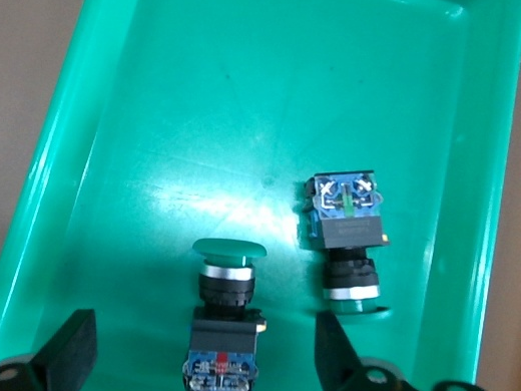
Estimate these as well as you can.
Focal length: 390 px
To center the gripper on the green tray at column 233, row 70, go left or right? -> Right
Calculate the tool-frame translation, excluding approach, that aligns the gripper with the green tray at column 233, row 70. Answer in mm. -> 11 millimetres to the right, then 119 millimetres up
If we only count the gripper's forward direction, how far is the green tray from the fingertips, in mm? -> About 91 millimetres
